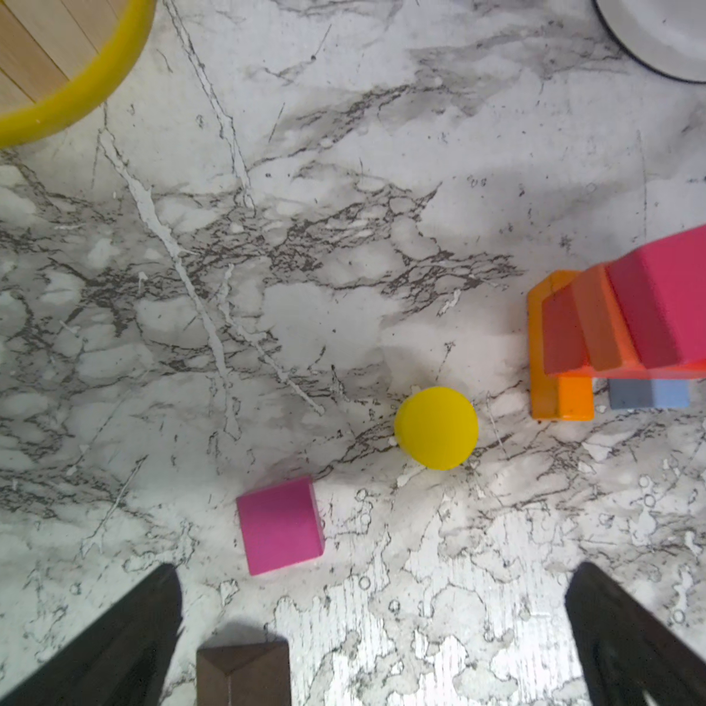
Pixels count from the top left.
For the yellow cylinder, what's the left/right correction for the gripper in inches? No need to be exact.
1 inch right

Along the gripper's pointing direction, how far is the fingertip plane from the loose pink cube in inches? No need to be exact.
2 inches

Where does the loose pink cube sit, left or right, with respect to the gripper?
Left

